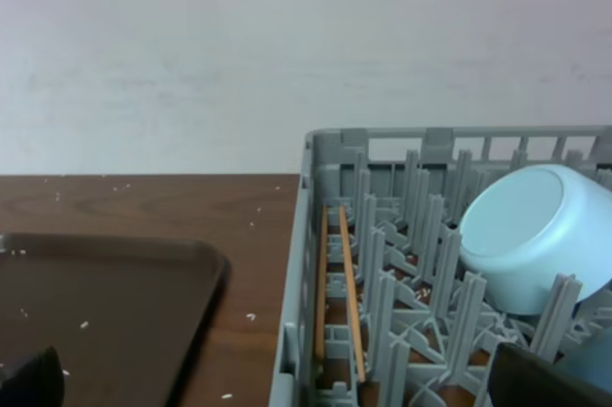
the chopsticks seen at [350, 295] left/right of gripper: right
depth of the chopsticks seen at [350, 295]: 35.1 cm
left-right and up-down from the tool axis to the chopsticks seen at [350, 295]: right: 5.8 cm / down: 12.6 cm
